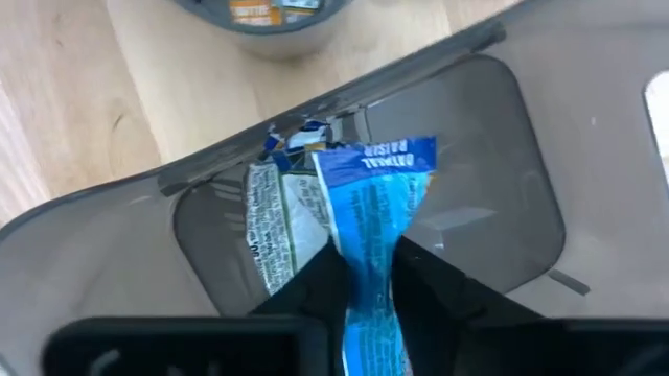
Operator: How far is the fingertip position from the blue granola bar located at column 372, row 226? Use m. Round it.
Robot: 0.03
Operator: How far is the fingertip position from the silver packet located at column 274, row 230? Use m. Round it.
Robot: 0.03
